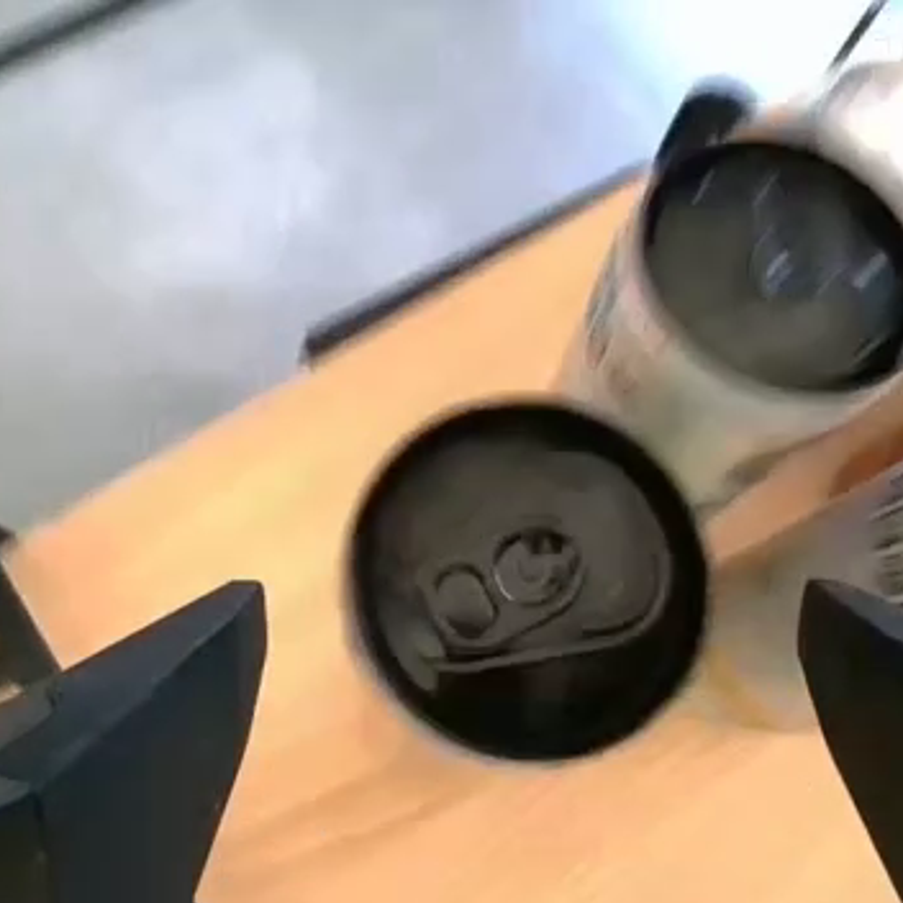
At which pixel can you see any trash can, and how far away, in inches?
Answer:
I can't spot any trash can.
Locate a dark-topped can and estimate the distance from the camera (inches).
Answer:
column 522, row 611, 5 inches
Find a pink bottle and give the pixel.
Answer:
I can't spot any pink bottle.
